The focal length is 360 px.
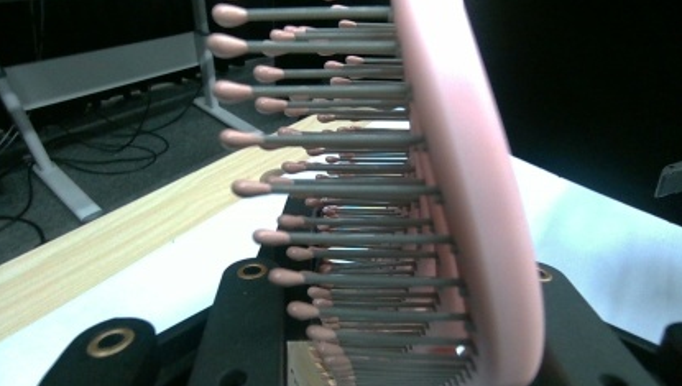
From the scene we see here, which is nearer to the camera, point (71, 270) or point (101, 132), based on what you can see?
point (71, 270)

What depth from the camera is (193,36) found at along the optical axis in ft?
5.244

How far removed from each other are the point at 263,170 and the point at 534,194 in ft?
1.098

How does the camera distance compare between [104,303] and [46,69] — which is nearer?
[104,303]

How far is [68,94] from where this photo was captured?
132.2 centimetres

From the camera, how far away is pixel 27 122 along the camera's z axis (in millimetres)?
1221

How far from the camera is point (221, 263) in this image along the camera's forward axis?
315mm

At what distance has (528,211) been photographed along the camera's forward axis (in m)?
0.407

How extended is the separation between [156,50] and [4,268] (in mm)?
1454

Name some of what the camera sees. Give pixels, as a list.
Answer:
- hairbrush [451, 184]

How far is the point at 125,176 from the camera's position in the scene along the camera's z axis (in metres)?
1.387

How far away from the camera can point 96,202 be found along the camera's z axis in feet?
4.149

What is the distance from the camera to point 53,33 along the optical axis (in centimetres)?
127.6

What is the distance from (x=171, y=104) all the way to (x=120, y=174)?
0.585m

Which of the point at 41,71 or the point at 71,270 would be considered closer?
the point at 71,270

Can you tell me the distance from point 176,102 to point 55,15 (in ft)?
2.083

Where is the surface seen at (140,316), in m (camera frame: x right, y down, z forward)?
(-0.154, 0.095, 0.272)

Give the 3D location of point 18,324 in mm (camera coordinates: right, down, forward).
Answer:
(-247, 101, 271)
